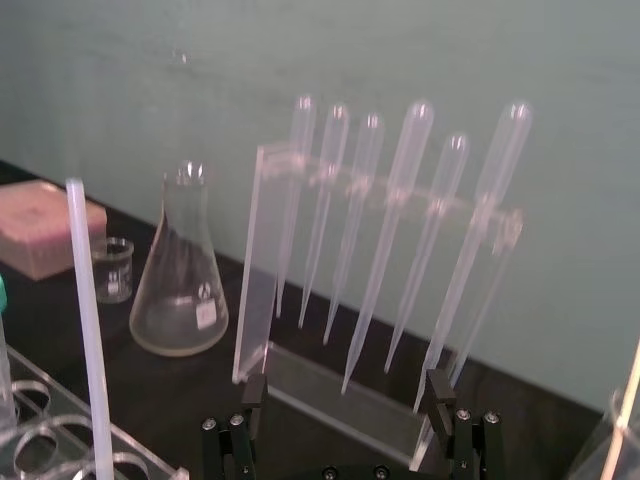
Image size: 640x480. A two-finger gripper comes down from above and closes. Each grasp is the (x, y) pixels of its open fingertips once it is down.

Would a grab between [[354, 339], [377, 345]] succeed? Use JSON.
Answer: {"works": false, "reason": "misses"}

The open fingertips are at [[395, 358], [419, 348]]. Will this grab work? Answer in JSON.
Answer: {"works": false, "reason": "slips"}

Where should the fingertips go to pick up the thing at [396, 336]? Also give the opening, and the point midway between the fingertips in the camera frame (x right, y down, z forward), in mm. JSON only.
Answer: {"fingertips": [[379, 340], [408, 349]], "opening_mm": 28, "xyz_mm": [68, 96, 380]}

